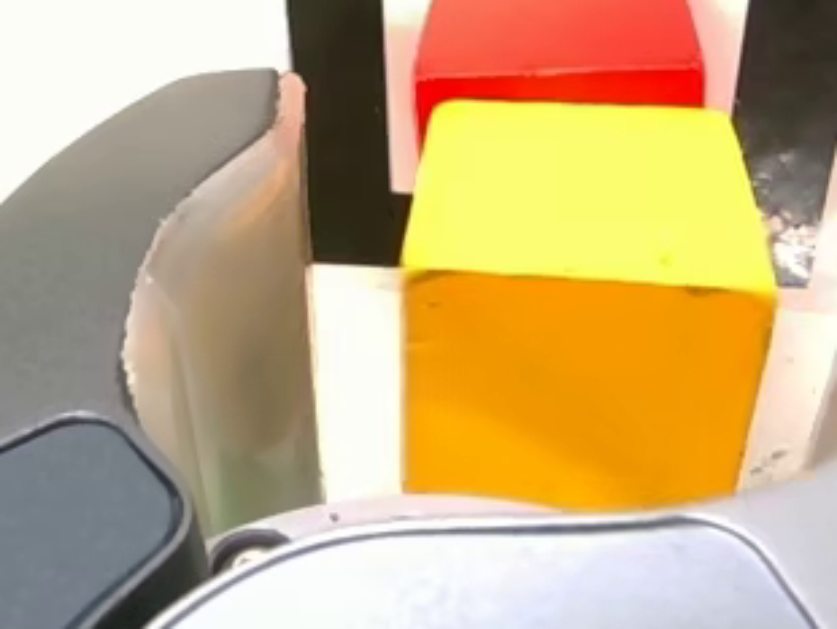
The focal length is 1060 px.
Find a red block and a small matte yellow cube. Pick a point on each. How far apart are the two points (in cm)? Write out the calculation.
Red block: at (600, 36), depth ≈ 15.3 cm
Small matte yellow cube: at (587, 260), depth ≈ 11.7 cm
Gap in the image plane ≈ 3.2 cm
Depth gap = 15.3 − 11.7 = 3.6 cm
Straight-line distance = √(gap in the image plane² + depth gap²) = √(3.2² + 3.6²) = 4.8 cm
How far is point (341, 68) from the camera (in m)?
0.20
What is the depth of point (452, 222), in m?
0.12
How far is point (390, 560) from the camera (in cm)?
5.8
